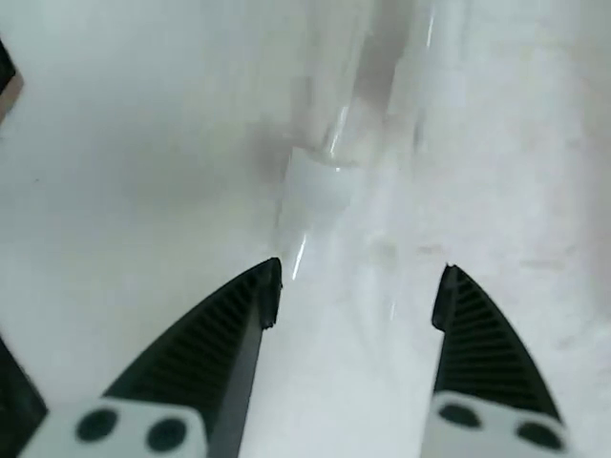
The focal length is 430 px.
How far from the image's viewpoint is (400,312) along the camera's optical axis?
0.172 m

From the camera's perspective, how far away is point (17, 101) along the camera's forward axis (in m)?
0.141

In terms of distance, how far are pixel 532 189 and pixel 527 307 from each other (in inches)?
1.91

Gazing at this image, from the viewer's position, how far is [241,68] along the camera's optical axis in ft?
0.468

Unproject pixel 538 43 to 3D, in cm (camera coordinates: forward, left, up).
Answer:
(14.8, -7.7, 6.4)

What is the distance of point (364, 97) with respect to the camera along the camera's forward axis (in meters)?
0.148

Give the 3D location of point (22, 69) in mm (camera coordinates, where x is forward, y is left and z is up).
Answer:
(139, 94, 52)

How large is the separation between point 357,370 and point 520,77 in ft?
0.415

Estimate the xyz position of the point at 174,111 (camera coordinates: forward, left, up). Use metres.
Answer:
(0.145, 0.047, 0.040)

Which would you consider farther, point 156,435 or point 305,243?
point 305,243

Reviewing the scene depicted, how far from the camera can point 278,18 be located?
140mm

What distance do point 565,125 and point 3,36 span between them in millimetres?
192

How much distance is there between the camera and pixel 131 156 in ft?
0.488

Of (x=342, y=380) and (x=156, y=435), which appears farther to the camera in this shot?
(x=342, y=380)

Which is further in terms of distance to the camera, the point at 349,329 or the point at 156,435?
the point at 349,329

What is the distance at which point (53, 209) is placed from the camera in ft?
0.499

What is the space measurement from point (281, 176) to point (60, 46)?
81mm

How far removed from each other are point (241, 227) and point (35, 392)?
10.8 cm

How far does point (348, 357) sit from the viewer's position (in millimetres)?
176

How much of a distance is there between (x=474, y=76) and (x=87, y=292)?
6.28 inches

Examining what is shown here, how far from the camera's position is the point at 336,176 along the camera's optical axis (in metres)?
0.155
